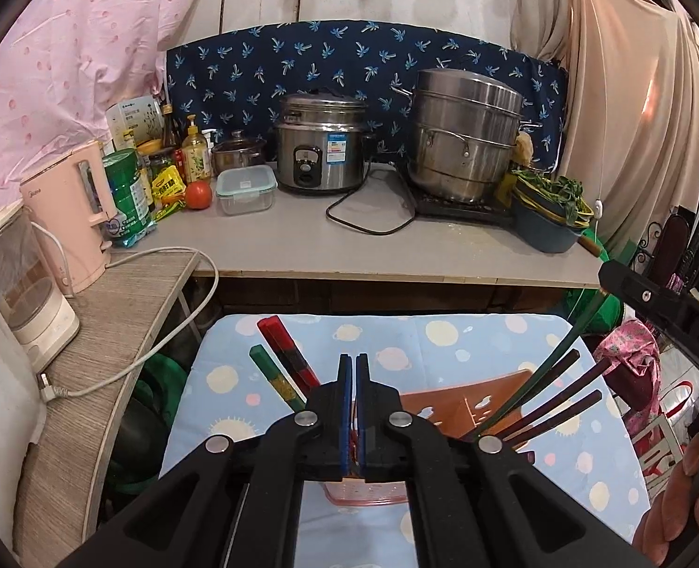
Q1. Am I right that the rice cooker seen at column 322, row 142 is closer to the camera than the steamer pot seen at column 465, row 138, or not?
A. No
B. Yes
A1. A

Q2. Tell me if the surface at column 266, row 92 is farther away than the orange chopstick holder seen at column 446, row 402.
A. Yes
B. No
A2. A

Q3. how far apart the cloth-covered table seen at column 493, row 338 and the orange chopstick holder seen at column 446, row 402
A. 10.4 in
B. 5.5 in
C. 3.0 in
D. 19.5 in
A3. A

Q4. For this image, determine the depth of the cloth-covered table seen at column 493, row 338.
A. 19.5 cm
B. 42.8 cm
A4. B

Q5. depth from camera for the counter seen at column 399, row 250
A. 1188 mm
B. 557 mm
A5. B

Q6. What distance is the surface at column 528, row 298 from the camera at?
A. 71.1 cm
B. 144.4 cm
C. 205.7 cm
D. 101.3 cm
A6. A

